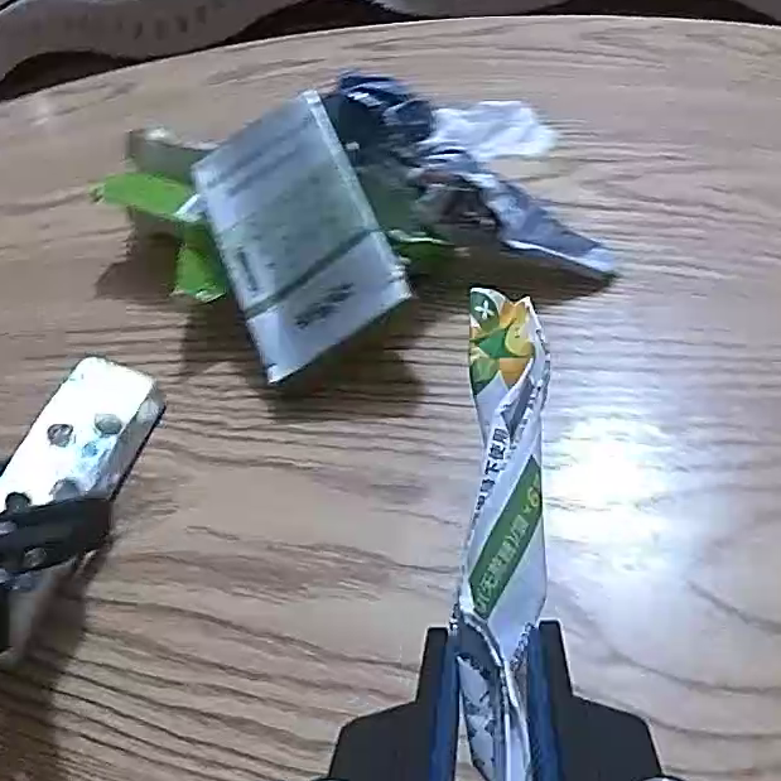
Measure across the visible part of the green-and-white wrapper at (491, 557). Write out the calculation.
Real size: about 1.4 cm
Edges: (463, 556), (544, 561)
Apparent size = sqrt((544 - 463)^2 + (561 - 556)^2) = 81 px
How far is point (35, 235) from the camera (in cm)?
34.7
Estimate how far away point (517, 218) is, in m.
0.26
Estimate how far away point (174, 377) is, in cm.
26.5
